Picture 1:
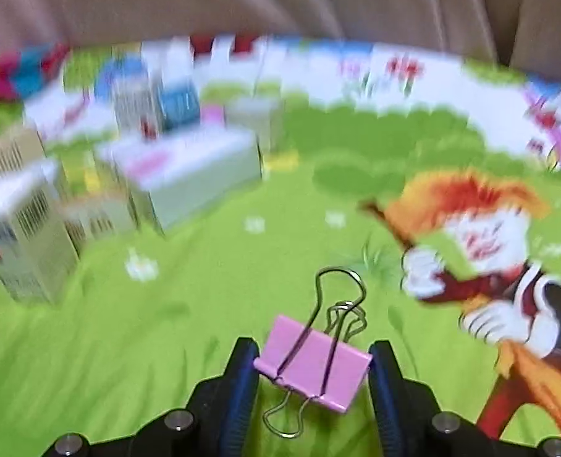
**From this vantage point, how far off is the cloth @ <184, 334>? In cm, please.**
approximately 17.7 cm

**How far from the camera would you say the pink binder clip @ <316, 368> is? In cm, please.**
approximately 10.5 cm

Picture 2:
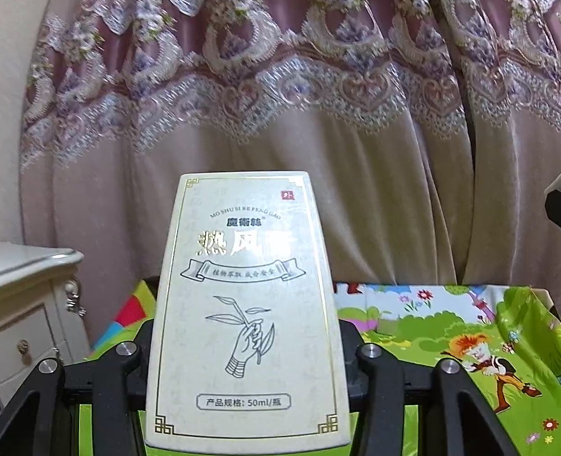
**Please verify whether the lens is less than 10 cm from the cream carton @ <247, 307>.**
yes

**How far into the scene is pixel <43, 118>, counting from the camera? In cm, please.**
approximately 60.9 cm

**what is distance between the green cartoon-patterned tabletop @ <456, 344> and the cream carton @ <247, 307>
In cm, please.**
approximately 59.8 cm

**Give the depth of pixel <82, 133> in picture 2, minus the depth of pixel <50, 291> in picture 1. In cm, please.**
40.8 cm

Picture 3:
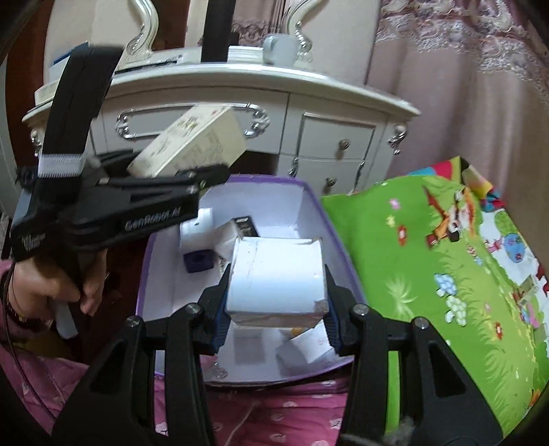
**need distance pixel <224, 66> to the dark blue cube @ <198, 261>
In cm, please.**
approximately 37.2 cm

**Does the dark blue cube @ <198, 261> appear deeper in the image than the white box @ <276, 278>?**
yes

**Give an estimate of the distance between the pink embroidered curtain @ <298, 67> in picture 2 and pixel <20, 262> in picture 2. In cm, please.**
approximately 76.0 cm

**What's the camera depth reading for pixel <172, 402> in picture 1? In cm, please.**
approximately 14.8 cm

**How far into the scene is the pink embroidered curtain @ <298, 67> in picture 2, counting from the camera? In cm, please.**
approximately 60.9 cm

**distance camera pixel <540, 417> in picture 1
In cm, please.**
approximately 12.0 cm

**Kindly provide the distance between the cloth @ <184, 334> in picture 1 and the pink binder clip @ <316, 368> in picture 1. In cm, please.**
approximately 9.2 cm

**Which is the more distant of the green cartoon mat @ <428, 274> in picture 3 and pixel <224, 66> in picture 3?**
pixel <224, 66> in picture 3

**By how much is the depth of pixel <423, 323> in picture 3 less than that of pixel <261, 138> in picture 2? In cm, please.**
56.8 cm

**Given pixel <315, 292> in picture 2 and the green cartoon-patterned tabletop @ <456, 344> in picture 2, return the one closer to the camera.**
pixel <315, 292> in picture 2

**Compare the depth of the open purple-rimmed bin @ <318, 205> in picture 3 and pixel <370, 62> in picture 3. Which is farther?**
pixel <370, 62> in picture 3

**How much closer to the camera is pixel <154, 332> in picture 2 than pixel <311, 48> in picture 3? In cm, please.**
57.4 cm

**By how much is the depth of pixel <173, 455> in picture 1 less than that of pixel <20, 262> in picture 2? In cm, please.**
30.0 cm

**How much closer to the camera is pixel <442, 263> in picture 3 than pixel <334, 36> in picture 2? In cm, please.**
27.4 cm

